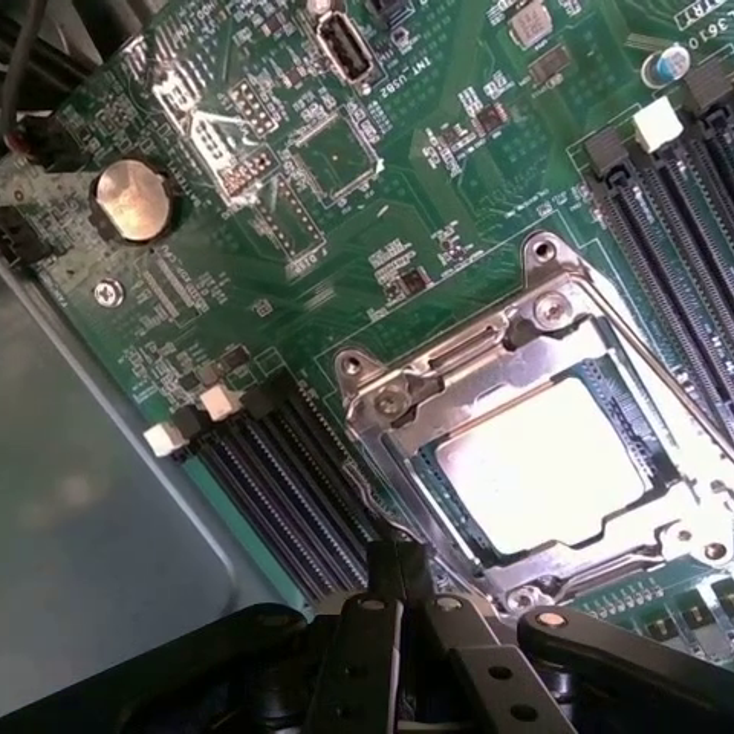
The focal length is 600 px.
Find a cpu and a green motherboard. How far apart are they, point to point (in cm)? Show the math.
Cpu: at (542, 462), depth ≈ 15.3 cm
Green motherboard: at (445, 168), depth ≈ 14.1 cm
Difference in the image plane ≈ 7.6 cm
Depth difference = 15.3 − 14.1 = 1.2 cm
Total distance = √(difference in the image plane² + depth difference²) = √(7.6² + 1.2²) = 7.7 cm
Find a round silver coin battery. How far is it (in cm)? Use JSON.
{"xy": [133, 202], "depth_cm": 15.1}
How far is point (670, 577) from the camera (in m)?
0.166
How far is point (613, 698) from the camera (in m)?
0.087
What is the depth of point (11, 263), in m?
0.159
